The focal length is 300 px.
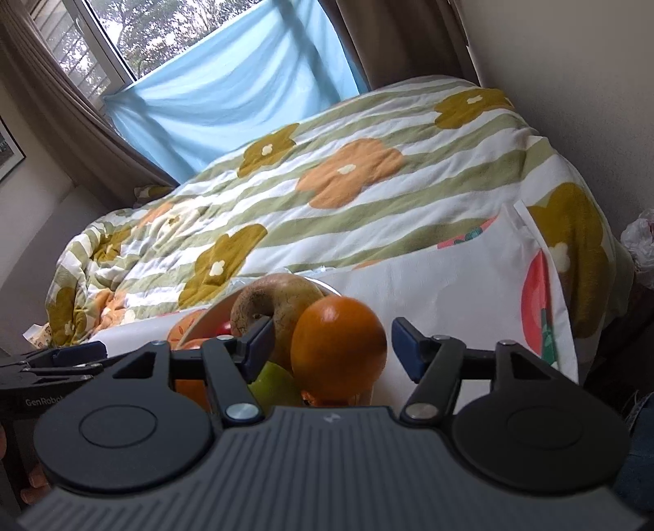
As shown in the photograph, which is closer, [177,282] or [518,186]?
[518,186]

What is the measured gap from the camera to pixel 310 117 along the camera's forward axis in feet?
3.563

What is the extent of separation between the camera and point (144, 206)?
135.2cm

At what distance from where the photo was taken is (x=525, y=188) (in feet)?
1.488

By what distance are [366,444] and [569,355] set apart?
5.31 inches

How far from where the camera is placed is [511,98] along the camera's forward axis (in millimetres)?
851

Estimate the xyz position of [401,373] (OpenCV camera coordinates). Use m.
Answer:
(0.049, 0.084, 0.193)

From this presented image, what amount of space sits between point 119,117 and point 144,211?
2.132 feet

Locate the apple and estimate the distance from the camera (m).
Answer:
(277, 299), 0.199 m

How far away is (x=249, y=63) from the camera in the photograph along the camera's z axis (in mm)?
1229

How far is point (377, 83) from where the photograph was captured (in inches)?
46.21

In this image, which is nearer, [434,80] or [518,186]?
[518,186]

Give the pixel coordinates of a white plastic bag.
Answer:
(639, 241)

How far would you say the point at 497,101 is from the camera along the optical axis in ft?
2.170

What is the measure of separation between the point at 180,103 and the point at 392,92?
1095 mm

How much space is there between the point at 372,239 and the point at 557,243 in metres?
0.330

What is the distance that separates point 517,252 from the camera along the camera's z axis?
0.622ft

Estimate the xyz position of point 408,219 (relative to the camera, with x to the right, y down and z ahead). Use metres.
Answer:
(0.143, -0.057, 0.547)

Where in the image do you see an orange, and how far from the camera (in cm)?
(340, 346), 12.7 cm

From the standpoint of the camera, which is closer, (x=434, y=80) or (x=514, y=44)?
(x=514, y=44)
